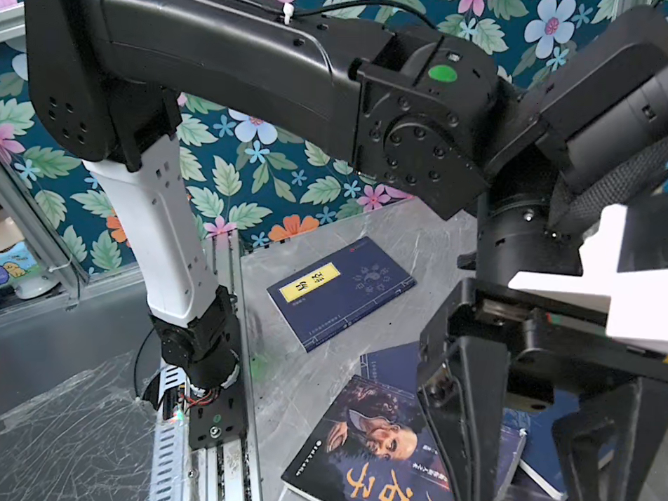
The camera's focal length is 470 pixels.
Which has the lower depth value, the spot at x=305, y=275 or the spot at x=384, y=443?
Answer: the spot at x=384, y=443
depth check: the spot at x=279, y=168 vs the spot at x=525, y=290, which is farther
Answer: the spot at x=279, y=168
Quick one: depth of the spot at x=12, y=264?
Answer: around 78.3cm
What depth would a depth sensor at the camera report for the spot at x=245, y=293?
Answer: around 77.2cm
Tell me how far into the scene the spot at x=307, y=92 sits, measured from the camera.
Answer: around 26.7cm
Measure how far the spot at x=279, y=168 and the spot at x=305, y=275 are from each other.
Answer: around 18.4cm
